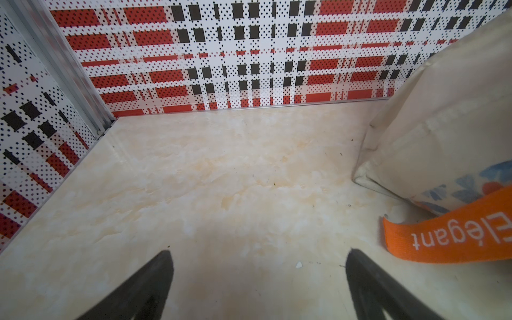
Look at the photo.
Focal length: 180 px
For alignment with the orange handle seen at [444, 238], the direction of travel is right.
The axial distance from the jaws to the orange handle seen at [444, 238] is 4.4 cm.
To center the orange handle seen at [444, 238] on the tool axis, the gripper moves 15.7 cm to the right and 3.7 cm down.
